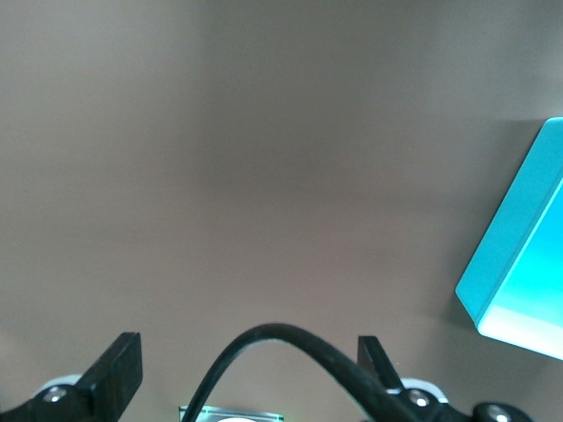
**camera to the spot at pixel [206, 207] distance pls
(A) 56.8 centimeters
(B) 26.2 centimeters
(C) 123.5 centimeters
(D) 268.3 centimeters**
(A) 56.8 centimeters

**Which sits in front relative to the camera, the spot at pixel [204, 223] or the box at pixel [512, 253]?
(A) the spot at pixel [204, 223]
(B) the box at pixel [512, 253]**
(B) the box at pixel [512, 253]

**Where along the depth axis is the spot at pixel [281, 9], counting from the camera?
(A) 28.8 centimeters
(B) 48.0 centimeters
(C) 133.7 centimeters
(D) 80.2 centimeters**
(B) 48.0 centimeters

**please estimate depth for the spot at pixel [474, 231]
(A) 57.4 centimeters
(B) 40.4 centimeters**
(A) 57.4 centimeters

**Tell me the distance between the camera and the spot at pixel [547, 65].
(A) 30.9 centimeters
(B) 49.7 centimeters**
(B) 49.7 centimeters

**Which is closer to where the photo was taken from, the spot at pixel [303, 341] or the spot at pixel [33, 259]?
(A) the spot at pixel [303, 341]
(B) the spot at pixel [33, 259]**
(A) the spot at pixel [303, 341]

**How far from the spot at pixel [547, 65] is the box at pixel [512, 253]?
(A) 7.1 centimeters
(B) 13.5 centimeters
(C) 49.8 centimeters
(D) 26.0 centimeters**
(D) 26.0 centimeters

